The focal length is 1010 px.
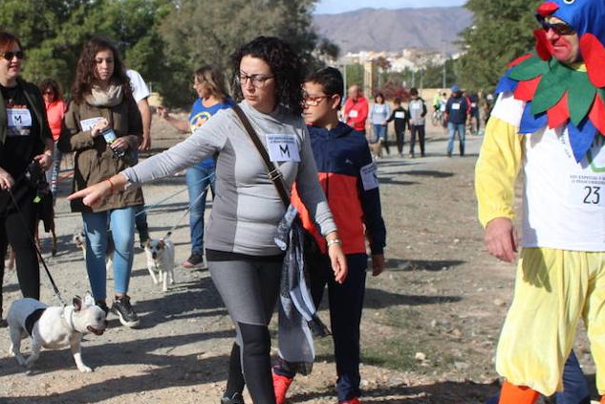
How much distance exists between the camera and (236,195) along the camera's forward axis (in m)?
4.71

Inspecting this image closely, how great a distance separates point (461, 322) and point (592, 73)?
533cm

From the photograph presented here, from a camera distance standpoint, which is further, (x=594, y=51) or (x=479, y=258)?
(x=479, y=258)

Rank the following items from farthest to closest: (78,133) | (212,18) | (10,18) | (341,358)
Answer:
(212,18) → (10,18) → (78,133) → (341,358)

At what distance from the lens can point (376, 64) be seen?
122 ft

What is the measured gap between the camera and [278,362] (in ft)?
19.7

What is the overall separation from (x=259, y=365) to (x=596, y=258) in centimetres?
155

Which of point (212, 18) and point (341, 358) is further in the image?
point (212, 18)

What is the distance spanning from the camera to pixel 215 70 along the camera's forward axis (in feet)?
30.2

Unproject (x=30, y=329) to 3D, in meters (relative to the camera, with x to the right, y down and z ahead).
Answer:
(-1.70, 0.80, 6.14)

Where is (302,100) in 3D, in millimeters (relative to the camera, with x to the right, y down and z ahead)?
(-4, -493, 4931)

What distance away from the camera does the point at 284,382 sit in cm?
549

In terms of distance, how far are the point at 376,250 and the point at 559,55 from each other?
1.76 meters

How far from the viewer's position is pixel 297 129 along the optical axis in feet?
15.8

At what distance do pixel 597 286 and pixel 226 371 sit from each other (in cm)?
284

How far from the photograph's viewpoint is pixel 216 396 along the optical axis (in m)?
5.80

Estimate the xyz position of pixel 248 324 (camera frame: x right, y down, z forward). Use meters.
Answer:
(-0.25, 0.57, 4.68)

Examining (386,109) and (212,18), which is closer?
(386,109)

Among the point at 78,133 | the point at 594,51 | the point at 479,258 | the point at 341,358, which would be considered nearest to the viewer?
the point at 594,51

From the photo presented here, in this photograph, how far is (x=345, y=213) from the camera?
17.9 feet

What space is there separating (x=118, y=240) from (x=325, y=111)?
2138 millimetres

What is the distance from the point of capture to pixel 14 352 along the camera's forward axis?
6.32 metres

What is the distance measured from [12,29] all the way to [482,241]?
55.4 ft
